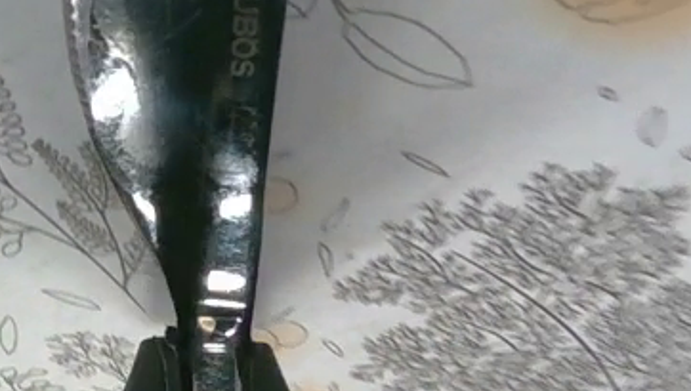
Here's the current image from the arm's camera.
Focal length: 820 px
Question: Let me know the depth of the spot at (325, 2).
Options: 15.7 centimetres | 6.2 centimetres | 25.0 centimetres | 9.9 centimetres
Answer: 9.9 centimetres

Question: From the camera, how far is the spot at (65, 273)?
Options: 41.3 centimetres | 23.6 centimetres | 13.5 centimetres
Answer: 13.5 centimetres

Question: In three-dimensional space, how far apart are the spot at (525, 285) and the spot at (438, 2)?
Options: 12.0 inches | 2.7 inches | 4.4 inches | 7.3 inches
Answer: 2.7 inches

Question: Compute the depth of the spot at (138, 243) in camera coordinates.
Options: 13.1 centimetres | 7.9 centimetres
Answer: 13.1 centimetres

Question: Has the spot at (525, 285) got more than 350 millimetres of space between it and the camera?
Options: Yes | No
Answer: No

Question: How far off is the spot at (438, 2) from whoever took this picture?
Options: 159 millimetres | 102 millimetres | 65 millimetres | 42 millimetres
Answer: 102 millimetres

